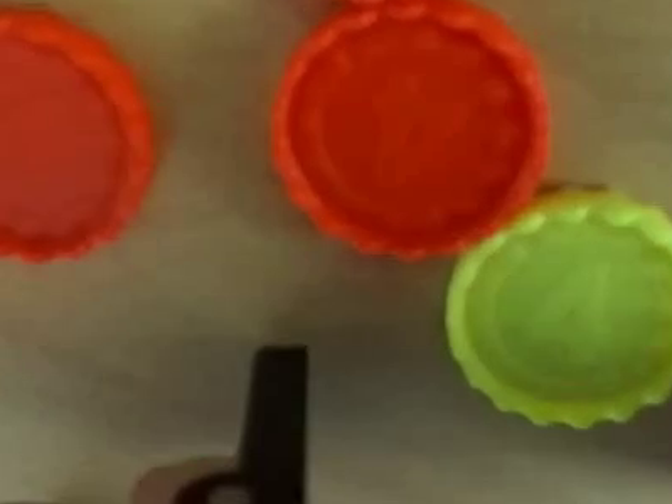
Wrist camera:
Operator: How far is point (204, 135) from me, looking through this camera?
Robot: Approx. 15.1 cm
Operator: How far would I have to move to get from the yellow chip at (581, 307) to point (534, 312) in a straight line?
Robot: Approx. 0.6 cm
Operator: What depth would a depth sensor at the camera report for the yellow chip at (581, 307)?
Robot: Approx. 15.1 cm
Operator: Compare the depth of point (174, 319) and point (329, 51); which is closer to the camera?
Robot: Point (329, 51)
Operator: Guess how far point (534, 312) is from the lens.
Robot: Approx. 15.1 cm
